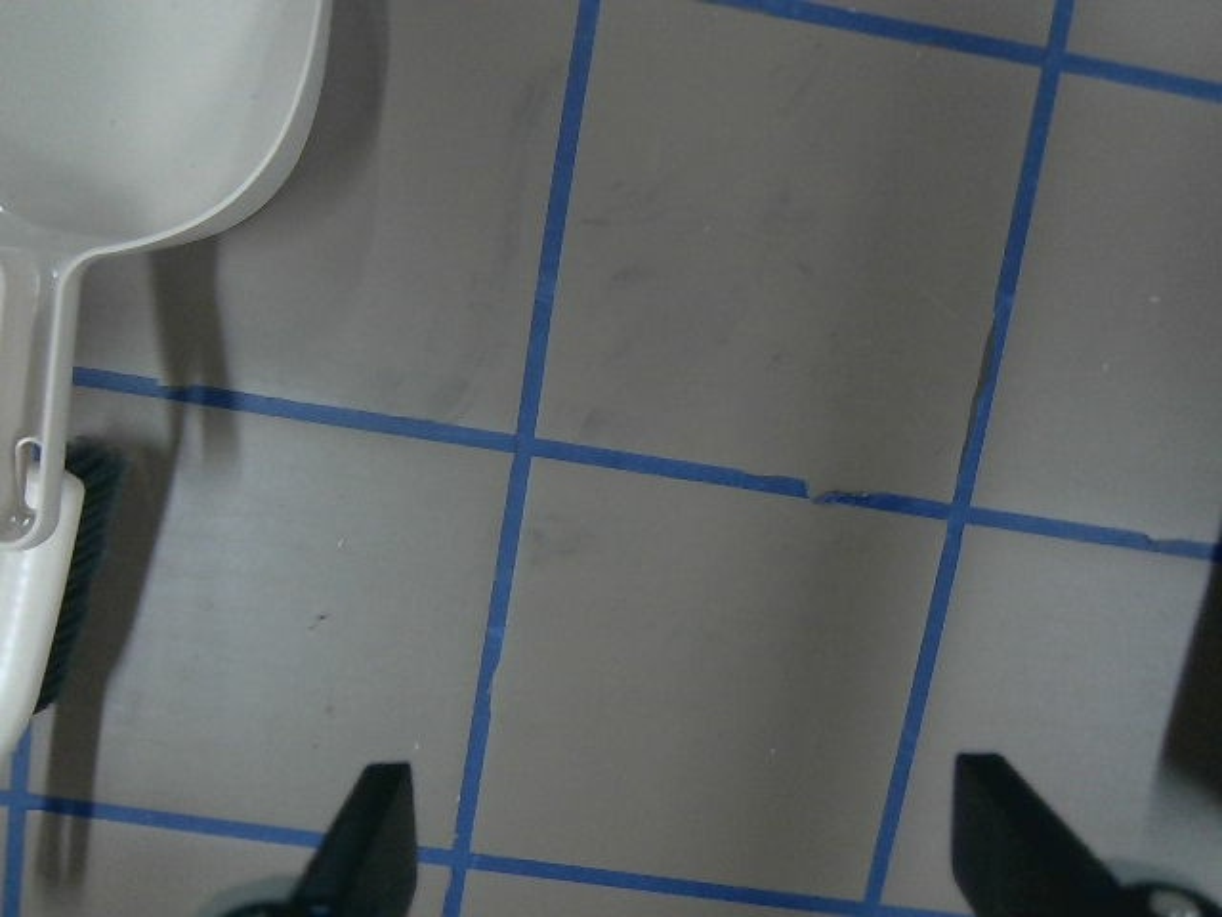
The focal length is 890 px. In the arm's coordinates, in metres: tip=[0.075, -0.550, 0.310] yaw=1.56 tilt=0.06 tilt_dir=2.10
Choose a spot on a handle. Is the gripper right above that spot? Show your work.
Handle: at (35, 285)
Spot straight below the gripper: (613, 528)
Gap right in the picture: about -0.248 m
Gap up in the picture: about 0.123 m
Picture right, in the arm's axes = (cos(yaw), sin(yaw)) = (cos(1.56), sin(1.56)) = (0.011, 1.000)
Picture up, in the arm's axes = (-sin(yaw), cos(yaw)) = (-1.000, 0.011)
Move = gap right * picture right + gap up * picture up = -0.248 * (0.011, 1.000) + 0.123 * (-1.000, 0.011) = (-0.126, -0.247) m
Target = tip + move = (0.075, -0.550) + (-0.126, -0.247) = (-0.051, -0.797) m
Distance to move = sqrt((-0.126)^2 + (-0.247)^2) = 0.277 m
Lined up (within 0.02 m)? 0.277 >= 0.02, so no
